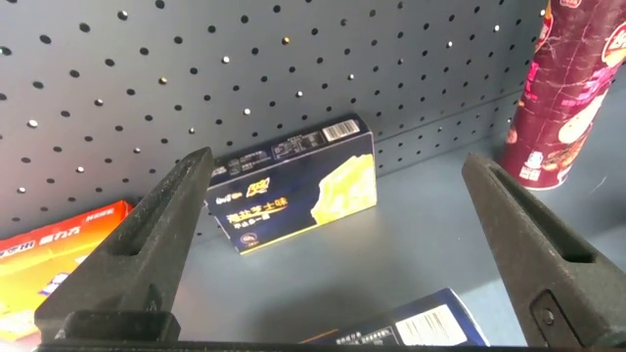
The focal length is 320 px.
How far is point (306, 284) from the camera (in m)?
0.333
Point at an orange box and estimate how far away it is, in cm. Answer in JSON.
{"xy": [42, 254], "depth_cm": 27.6}
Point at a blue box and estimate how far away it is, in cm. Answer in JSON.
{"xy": [294, 182], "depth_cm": 31.6}
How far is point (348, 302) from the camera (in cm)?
31.6
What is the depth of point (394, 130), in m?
0.372
